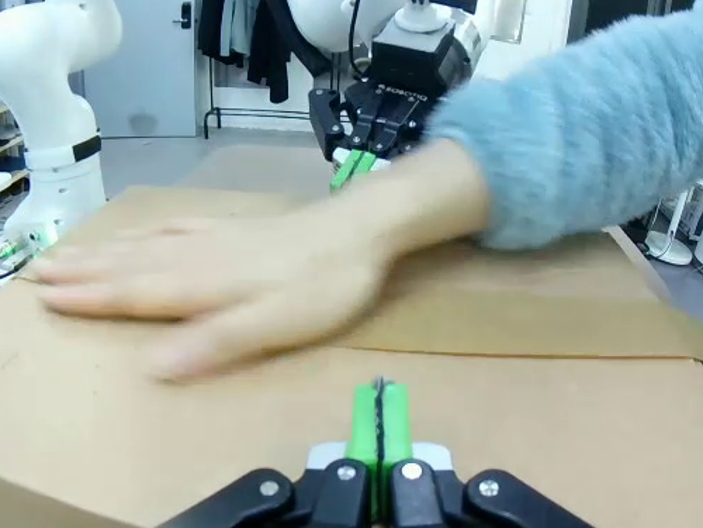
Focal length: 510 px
pixel <671, 3>/pixel <48, 358> closer to camera:
Pixel <48, 358>
the box wall at <534, 445> observed depth:
157 mm
measured depth of pixel <92, 121>:
617 mm
pixel <234, 54> or pixel <343, 389> in front:
Pixel <343, 389>
which farther pixel <17, 521> or pixel <608, 47>:
Pixel <608, 47>
point-to-point distance pixel <608, 47>–the box wall at <534, 445>:
240 mm
